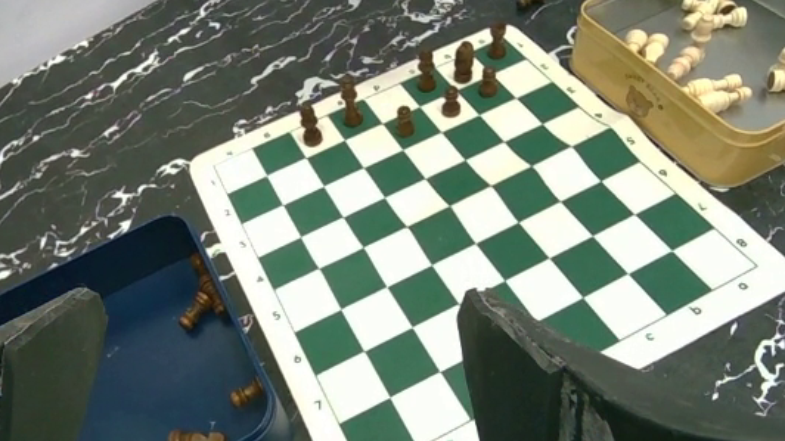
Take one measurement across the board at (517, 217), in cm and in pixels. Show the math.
Actual span: about 33.2 cm
Endpoints: (269, 342), (657, 148)
Span in pixels = sqrt((657 - 269)^2 + (342 - 148)^2) = 434 px
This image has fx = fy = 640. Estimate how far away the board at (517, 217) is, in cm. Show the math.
Depth = focal length * actual span / span in pixels = 640 * 33.2 / 434 = 49.0 cm
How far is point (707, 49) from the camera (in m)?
0.540
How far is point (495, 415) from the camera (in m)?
0.122
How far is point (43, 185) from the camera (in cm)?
58.8
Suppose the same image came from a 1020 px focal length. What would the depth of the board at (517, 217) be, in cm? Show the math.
Depth = focal length * actual span / span in pixels = 1020 * 33.2 / 434 = 78.0 cm
